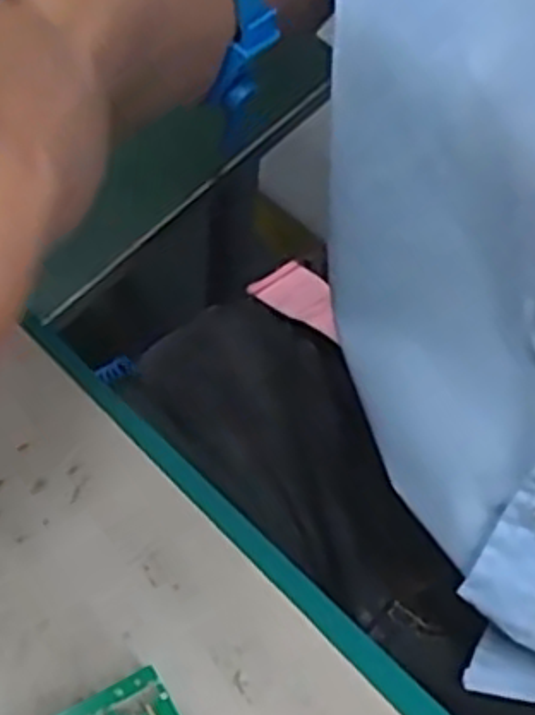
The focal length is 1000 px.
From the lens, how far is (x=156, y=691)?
0.781ft

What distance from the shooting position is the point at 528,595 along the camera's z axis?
1.226 ft

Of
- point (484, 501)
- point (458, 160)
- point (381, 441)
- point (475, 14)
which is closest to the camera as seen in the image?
point (475, 14)

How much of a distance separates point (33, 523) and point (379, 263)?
0.176m

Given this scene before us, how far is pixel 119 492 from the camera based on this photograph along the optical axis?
277mm

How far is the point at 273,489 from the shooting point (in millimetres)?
514

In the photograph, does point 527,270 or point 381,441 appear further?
point 381,441

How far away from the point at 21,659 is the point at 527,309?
0.196 m

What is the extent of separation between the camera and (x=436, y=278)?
1.204ft

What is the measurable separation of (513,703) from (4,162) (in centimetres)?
34.5

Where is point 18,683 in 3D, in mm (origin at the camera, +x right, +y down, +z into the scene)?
(-65, 85, 253)

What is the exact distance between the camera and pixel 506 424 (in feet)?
1.194

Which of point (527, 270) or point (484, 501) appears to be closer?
point (527, 270)

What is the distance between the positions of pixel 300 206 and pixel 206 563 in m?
0.626

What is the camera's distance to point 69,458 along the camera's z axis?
0.281 m

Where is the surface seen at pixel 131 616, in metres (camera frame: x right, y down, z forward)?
(-0.036, 0.069, 0.262)

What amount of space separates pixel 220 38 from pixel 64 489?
0.163 m

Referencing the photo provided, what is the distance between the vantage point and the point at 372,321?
40.2cm

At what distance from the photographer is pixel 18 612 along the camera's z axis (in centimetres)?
26.1

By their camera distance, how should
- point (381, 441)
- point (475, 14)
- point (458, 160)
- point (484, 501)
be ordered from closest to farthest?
point (475, 14) → point (458, 160) → point (484, 501) → point (381, 441)

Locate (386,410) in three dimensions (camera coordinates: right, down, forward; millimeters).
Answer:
(49, 22, 412)

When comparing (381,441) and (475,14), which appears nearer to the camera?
(475,14)

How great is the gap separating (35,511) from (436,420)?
0.581ft
